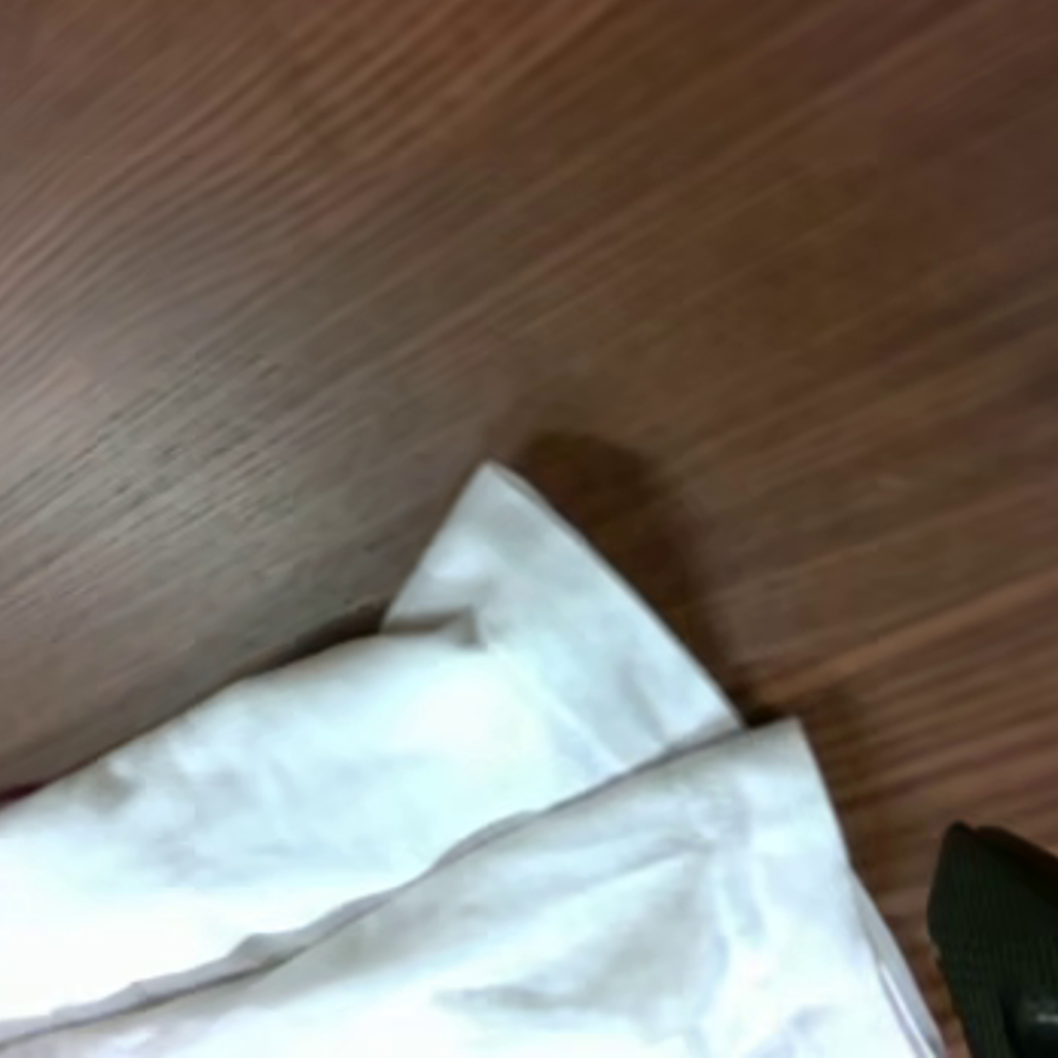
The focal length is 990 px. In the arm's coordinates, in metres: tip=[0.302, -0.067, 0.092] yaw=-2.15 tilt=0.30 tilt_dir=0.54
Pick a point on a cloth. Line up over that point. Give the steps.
Cloth: pixel (458, 846)
Going straight down, the gripper lands at: (627, 532)
Offset right in the image ≈ -0.029 m
Offset up in the image ≈ -0.067 m
Image right, in the arm's axes = (cos(yaw), sin(yaw)) = (cos(-2.15), sin(-2.15)) = (-0.547, -0.837)
Image up, in the arm's axes = (-sin(yaw), cos(yaw)) = (0.837, -0.547)
Move = offset right * image right + offset up * image up = -0.029 * (-0.547, -0.837) + (-0.067) * (0.837, -0.547) = (-0.040, 0.061) m
New position = tip + move = (0.302, -0.067) + (-0.040, 0.061) = (0.262, -0.006) m
Length of the move = sqrt((-0.040)^2 + 0.061^2) = 0.073 m
Lined up before moving (within 0.02 m)? 0.073 >= 0.02, so no
